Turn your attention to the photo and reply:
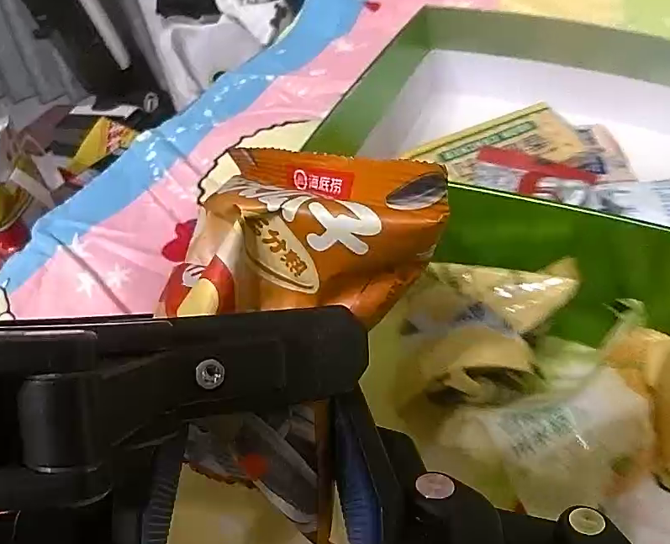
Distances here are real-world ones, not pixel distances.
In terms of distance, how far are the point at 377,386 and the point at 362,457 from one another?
112 millimetres

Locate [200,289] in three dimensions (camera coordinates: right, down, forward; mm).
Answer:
(-27, 4, 102)

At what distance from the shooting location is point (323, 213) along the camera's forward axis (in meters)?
0.107

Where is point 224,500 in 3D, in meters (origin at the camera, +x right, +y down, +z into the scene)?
(-0.039, 0.087, 0.180)

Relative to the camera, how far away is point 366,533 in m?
0.078

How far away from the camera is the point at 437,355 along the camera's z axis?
0.566 feet

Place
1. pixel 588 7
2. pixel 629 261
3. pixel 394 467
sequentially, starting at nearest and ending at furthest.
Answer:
pixel 394 467 → pixel 629 261 → pixel 588 7

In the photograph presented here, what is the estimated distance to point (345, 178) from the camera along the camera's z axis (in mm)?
119

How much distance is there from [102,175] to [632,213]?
32.2 cm

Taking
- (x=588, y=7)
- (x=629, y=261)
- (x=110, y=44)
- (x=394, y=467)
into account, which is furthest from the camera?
(x=110, y=44)

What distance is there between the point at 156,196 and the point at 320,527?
248mm

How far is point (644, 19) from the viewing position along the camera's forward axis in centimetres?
38.8

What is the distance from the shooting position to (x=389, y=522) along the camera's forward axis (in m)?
0.073

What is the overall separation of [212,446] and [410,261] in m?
0.059

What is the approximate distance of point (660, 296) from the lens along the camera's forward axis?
169mm

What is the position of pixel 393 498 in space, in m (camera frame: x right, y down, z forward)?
(0.010, 0.036, 0.076)

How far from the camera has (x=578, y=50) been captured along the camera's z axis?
0.294 m

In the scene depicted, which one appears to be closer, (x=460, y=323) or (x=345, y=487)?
(x=345, y=487)

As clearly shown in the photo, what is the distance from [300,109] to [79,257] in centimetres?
18.4

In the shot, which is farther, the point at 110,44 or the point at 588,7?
the point at 110,44

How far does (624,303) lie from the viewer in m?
0.175

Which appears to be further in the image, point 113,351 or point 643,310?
point 643,310

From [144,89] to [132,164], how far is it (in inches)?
42.36
